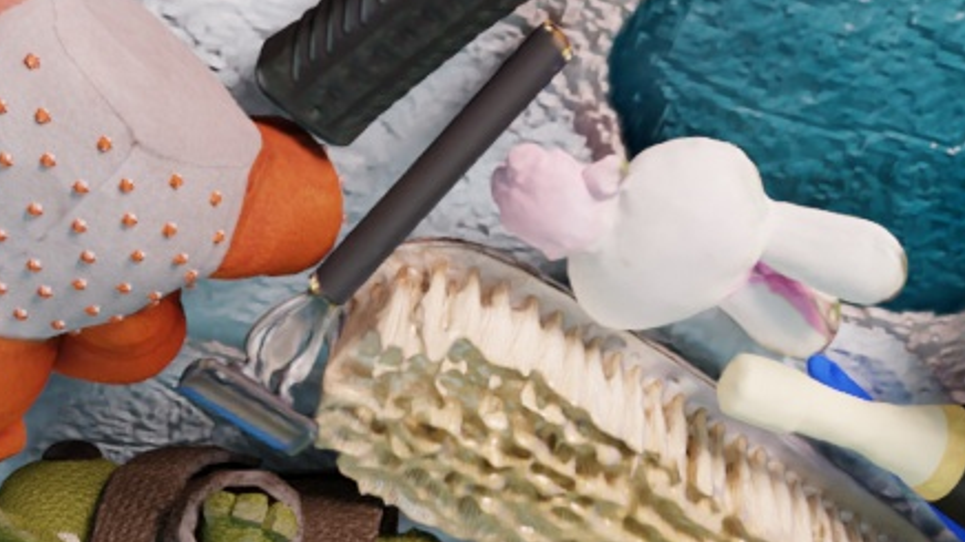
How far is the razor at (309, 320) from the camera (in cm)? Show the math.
Edge pixels: (201, 411), (571, 52)
True size across the line of sight ≈ 14.3 cm
Apparent size = √((571 − 201)² + (411 − 52)²) = 516 px
Focal length ≈ 2030 px
Distance = focal length × true size ÷ apparent size = 2030 × 14.3 ÷ 516 = 56.3 cm
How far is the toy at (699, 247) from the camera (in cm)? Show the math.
Edge pixels: (493, 200), (907, 274)
True size across the line of sight ≈ 12.2 cm
Apparent size = √((907 − 493)² + (274 − 200)²) = 421 px
Distance = focal length × true size ÷ apparent size = 2030 × 12.2 ÷ 421 = 58.8 cm
